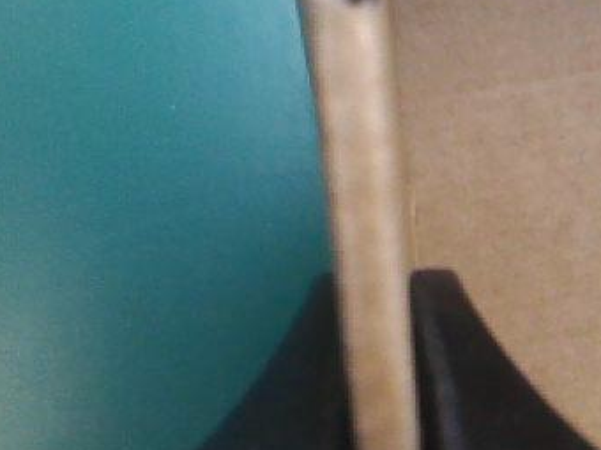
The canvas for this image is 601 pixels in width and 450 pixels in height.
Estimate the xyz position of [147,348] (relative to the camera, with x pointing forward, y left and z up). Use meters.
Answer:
(0.267, 0.044, -0.035)

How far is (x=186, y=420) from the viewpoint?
0.267 metres

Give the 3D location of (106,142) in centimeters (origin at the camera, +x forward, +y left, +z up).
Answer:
(26.6, 5.7, 2.5)

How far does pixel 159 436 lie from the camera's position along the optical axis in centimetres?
26.7

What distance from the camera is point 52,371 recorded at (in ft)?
0.881

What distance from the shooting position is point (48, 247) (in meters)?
0.267

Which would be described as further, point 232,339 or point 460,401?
point 232,339

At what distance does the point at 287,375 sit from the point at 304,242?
0.171 metres

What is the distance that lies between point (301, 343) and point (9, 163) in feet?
0.628

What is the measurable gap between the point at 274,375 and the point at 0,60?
0.669 ft

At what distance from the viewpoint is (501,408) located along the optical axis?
0.273ft

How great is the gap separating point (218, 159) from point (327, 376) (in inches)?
7.00

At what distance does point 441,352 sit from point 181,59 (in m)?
0.188

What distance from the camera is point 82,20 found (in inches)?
10.43

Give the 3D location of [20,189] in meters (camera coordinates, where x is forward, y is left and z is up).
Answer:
(0.267, 0.082, 0.011)

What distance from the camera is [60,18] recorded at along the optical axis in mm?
265

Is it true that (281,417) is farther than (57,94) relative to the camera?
No

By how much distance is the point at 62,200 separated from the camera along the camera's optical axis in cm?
26.7

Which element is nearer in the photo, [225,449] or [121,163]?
[225,449]

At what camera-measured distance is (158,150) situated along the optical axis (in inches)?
10.43

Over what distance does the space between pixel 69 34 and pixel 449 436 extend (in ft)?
0.711
